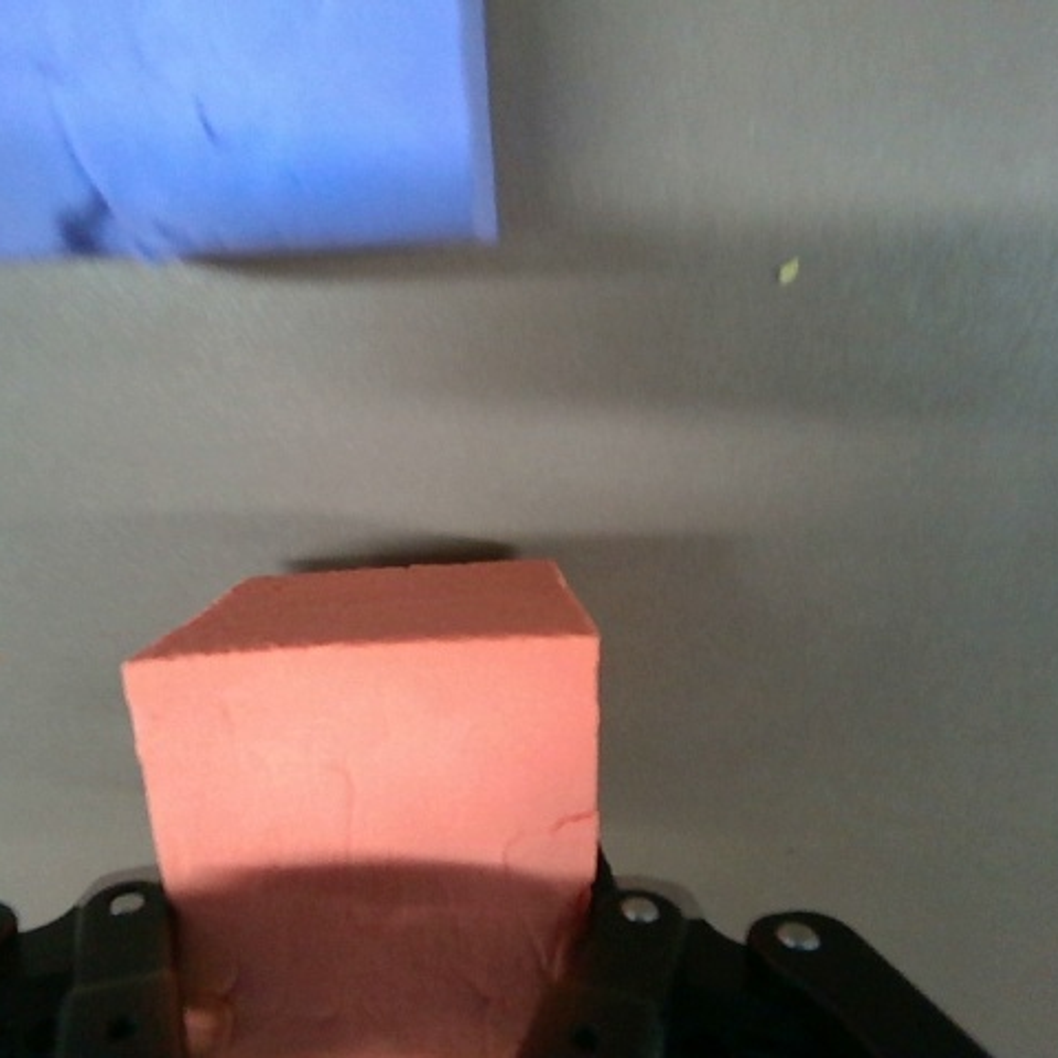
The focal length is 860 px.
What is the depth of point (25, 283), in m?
0.161
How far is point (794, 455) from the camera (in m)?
0.160
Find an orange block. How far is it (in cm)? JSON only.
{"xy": [371, 739], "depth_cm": 11.0}
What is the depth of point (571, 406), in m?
0.160
